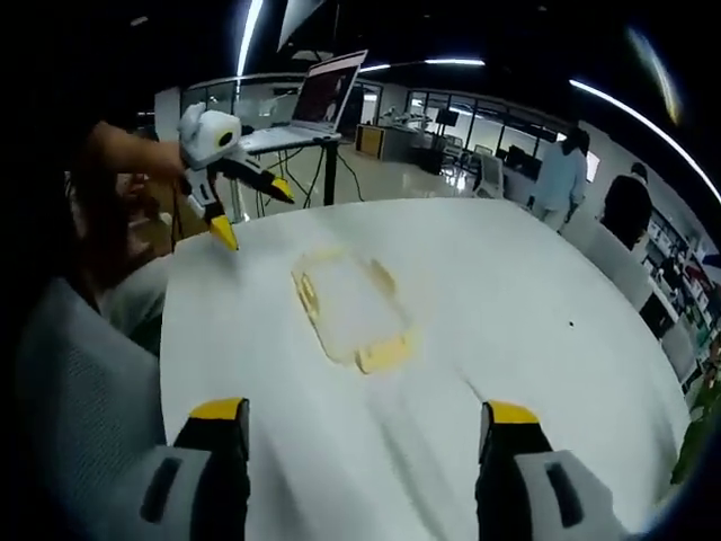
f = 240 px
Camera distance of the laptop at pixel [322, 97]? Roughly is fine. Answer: 48 centimetres.
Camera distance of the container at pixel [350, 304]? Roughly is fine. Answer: 29 centimetres.
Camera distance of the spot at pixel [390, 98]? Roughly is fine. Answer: 449 centimetres.
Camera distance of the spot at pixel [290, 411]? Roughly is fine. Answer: 18 centimetres.
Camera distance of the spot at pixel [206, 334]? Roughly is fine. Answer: 23 centimetres.
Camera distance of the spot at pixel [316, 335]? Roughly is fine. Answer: 25 centimetres.
